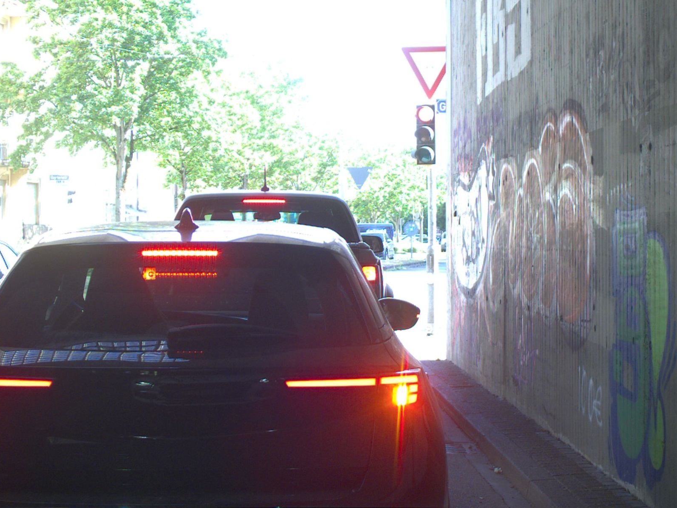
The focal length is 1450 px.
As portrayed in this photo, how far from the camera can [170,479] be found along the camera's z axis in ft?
14.0

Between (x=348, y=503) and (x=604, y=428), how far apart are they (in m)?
4.66

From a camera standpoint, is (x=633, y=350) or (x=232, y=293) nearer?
(x=232, y=293)

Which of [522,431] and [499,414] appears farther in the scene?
[499,414]

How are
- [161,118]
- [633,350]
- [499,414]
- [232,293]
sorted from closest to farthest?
[232,293] → [633,350] → [499,414] → [161,118]

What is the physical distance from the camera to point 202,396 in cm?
430

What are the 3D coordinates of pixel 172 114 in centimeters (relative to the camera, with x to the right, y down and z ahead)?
(-713, -594, 6196)

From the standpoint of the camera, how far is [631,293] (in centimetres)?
793

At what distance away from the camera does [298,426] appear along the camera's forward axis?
426 centimetres

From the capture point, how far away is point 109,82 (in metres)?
60.4

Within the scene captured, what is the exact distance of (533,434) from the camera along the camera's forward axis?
1024 cm

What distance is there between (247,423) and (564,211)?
591 centimetres

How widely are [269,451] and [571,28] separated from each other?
5.87 m

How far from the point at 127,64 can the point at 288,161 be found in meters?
22.3

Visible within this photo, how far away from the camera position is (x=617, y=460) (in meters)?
8.29

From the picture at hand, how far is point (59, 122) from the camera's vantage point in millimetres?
55649

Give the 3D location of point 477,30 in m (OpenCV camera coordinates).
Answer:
(1.37, -2.19, 14.35)

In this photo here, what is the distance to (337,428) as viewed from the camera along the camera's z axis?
170 inches

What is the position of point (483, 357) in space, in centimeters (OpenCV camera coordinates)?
(138, 98, 1377)

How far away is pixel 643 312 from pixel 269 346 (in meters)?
3.79

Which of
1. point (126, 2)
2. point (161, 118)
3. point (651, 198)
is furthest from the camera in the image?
point (161, 118)

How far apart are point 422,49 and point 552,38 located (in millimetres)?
9459
